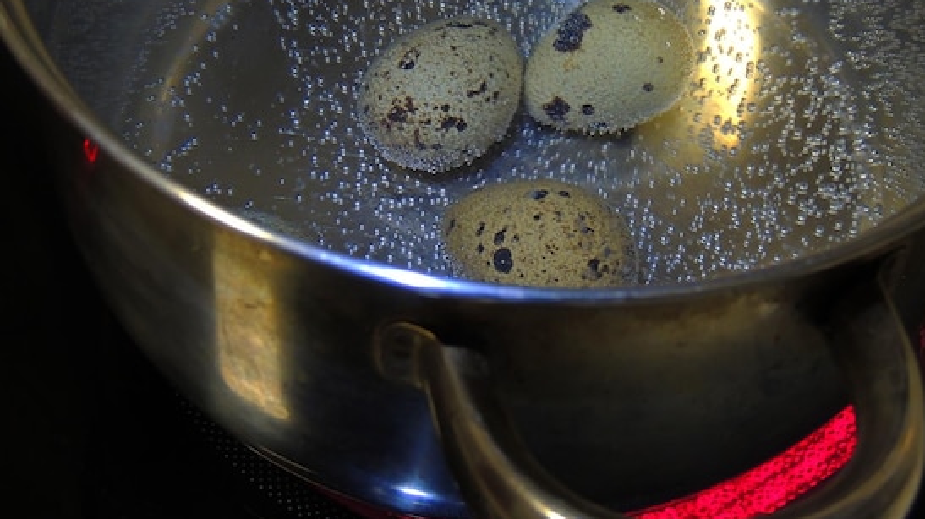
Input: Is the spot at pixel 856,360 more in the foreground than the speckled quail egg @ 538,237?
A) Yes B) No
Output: A
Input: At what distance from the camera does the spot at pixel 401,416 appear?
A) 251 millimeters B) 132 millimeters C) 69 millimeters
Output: A
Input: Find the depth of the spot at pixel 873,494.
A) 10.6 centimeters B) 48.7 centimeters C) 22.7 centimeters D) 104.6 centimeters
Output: C
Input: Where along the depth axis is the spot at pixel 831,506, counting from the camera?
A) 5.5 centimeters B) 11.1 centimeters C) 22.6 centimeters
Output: C
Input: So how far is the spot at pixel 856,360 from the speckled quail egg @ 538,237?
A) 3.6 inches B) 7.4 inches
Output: A
